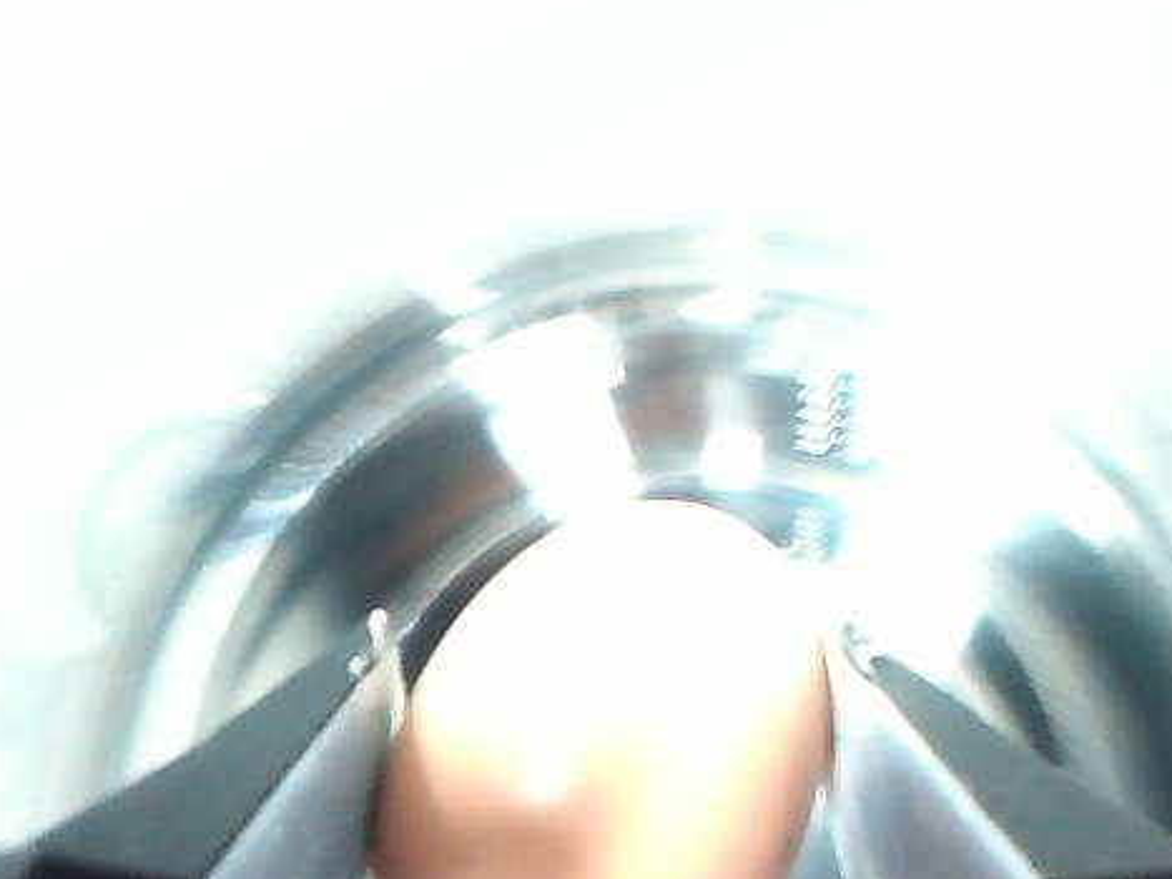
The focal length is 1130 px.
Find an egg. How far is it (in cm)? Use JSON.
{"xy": [606, 762], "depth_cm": 10.6}
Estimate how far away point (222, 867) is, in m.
0.091
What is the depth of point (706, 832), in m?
0.105
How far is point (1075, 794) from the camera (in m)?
0.092
